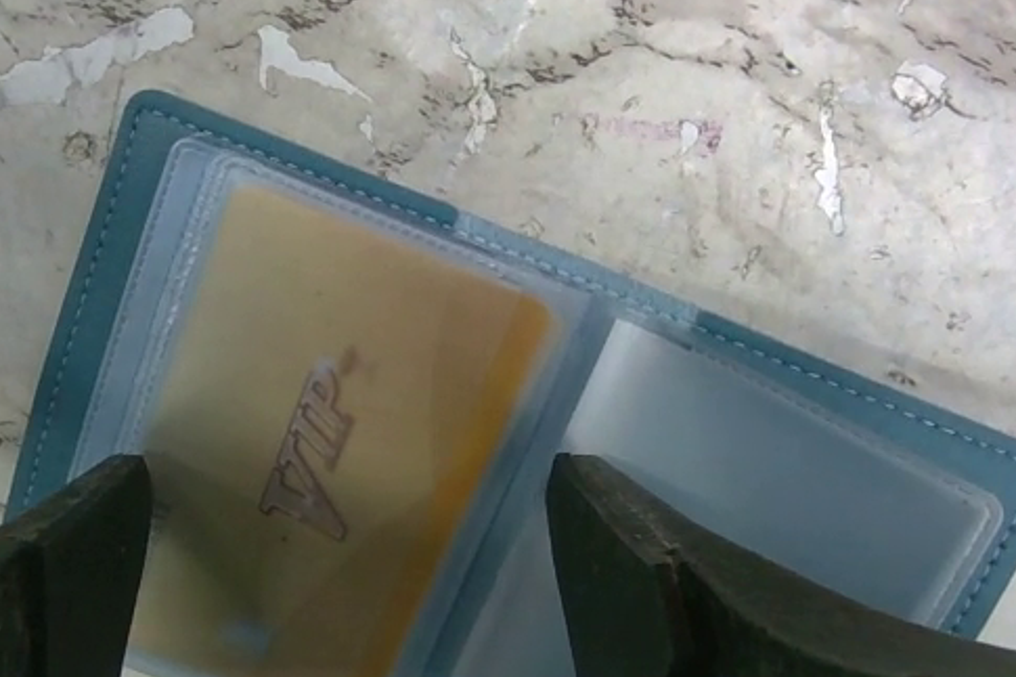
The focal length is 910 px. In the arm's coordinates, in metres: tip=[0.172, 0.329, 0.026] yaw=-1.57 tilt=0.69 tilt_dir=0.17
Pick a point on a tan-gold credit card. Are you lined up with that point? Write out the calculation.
Tan-gold credit card: at (357, 351)
Spot straight below the gripper: (358, 459)
Offset right in the picture ≈ 0.000 m
Offset up in the picture ≈ 0.019 m
Picture right, in the arm's axes = (cos(yaw), sin(yaw)) = (cos(-1.57), sin(-1.57)) = (0.001, -1.000)
Picture up, in the arm's axes = (-sin(yaw), cos(yaw)) = (1.000, 0.001)
Move = offset right * picture right + offset up * picture up = 0.000 * (0.001, -1.000) + 0.019 * (1.000, 0.001) = (0.019, 0.000) m
New position = tip + move = (0.172, 0.329) + (0.019, 0.000) = (0.191, 0.329) m
Distance to move = sqrt(0.019^2 + 0.000^2) = 0.019 m
Lined up (within 0.02 m)? 0.019 < 0.02, so yes
